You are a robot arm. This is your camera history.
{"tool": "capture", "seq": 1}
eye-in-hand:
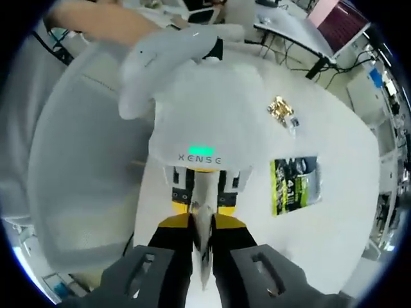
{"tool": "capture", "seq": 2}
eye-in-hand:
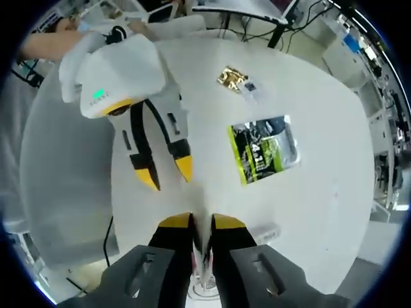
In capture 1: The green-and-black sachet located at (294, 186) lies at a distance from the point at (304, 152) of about 88 mm.
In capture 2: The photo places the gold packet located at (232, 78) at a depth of 282 mm.
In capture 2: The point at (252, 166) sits 253 mm from the camera.
